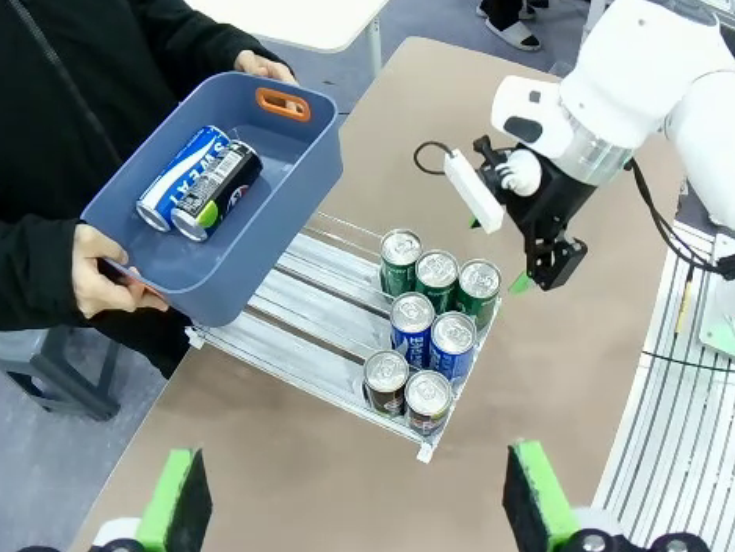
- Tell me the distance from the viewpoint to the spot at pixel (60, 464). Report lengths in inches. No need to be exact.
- From the viewpoint of this photo, the spot at pixel (60, 464) is 62 in away.
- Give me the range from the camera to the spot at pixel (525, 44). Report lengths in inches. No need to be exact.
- From where the picture was taken, the spot at pixel (525, 44) is about 92 in away.
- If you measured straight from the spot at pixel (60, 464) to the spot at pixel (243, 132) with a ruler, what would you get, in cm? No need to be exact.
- A straight line from the spot at pixel (60, 464) to the spot at pixel (243, 132) would be 146 cm long.
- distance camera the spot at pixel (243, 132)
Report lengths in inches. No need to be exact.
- The depth of the spot at pixel (243, 132) is 27 in.
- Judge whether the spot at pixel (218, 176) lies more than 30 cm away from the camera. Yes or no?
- Yes
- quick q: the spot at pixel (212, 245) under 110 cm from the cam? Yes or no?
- Yes
